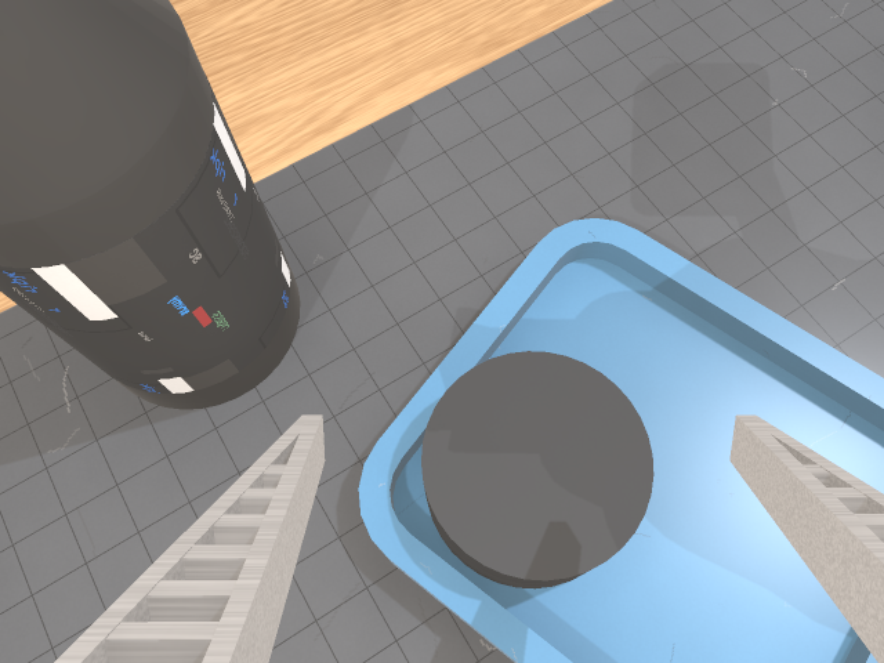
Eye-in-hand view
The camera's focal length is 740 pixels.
- gap fingertips the bottle (m): 0.080
- gripper-frame offset to the cap (m): 0.007 to the right, 0.027 down and 0.039 forward
- the tray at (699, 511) offset left or right of the fingertips (m): 0.054 to the right
- axial distance tip to the tray (m): 0.054
- the point at (394, 246) lateral position vs fingertips (m): 0.029 to the left
- fingertip offset to the point at (49, 484) (m): 0.124 to the left, 0.047 down and 0.066 forward
- side offset from the jaws to the point at (334, 583) (m): 0.043 to the left
